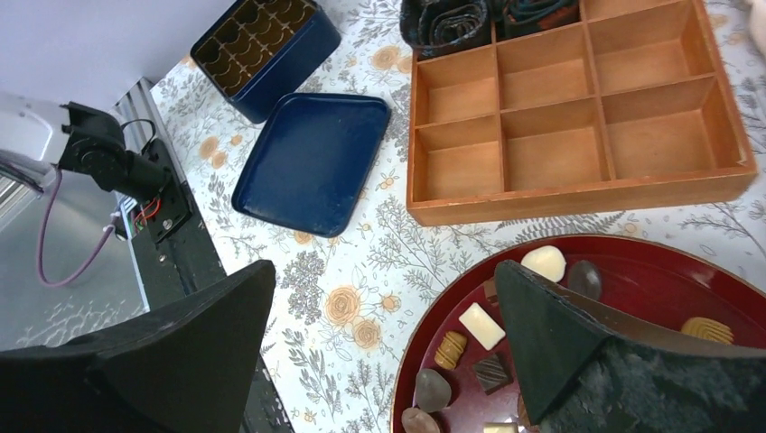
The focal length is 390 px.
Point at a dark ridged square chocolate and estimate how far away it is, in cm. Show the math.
Position in the image: (490, 370)
Opposite edges: (478, 380), (505, 366)
Size in the image = sqrt((505 - 478)^2 + (380 - 366)^2) = 30 px
Real size: about 2.5 cm
Distance from the camera = focal length * real size / size in the image = 390 * 2.5 / 30 = 32.5 cm
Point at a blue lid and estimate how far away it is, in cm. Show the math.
Position in the image: (312, 157)
Opposite edges: (283, 226), (337, 95)
Size in the image = sqrt((337 - 283)^2 + (226 - 95)^2) = 142 px
Real size: about 18.8 cm
Distance from the camera = focal length * real size / size in the image = 390 * 18.8 / 142 = 51.6 cm
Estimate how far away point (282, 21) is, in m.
0.560
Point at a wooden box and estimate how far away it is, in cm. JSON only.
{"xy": [575, 119], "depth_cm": 36.2}
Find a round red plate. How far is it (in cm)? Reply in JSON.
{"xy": [663, 286], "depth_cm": 29.8}
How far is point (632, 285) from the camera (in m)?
0.306
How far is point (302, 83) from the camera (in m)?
0.559
